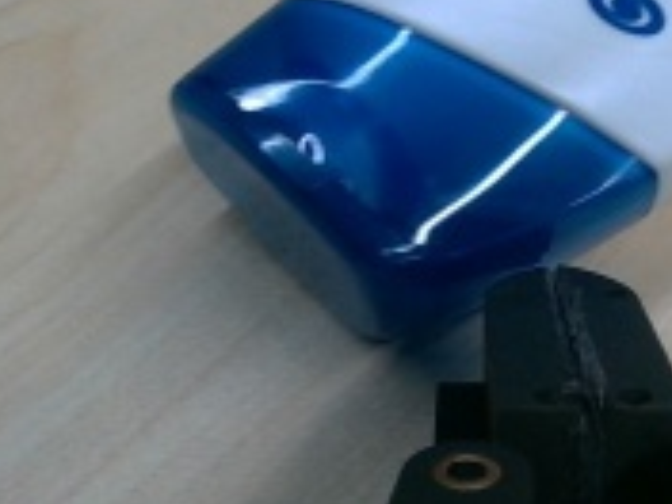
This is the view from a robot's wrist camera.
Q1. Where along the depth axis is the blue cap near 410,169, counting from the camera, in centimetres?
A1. around 10.2cm

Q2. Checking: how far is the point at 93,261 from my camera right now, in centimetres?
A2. around 13.0cm

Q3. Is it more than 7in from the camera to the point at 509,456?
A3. no

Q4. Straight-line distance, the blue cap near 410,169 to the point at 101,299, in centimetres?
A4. around 5.3cm

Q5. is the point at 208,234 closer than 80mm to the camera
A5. no

